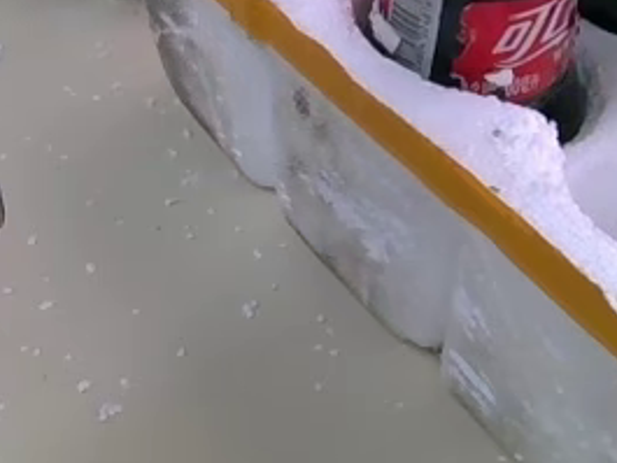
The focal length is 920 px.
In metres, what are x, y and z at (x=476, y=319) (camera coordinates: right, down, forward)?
(0.041, 0.022, 0.236)

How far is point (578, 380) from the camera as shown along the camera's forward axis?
21.0cm

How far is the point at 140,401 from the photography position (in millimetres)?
288

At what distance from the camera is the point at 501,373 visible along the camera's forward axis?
238 mm

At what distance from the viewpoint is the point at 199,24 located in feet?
0.934

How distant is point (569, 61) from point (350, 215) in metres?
0.071

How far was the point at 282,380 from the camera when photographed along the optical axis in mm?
294

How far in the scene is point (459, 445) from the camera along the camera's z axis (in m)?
0.282

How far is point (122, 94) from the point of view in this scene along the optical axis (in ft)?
1.230

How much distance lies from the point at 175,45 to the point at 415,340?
0.128m

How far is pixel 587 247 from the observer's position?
190mm

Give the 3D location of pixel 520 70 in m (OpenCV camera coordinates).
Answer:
(0.051, -0.039, 0.230)

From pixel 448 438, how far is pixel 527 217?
0.109 meters

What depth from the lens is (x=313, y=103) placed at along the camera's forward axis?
0.248m

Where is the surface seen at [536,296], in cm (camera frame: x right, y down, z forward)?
(4.8, 1.4, 20.6)
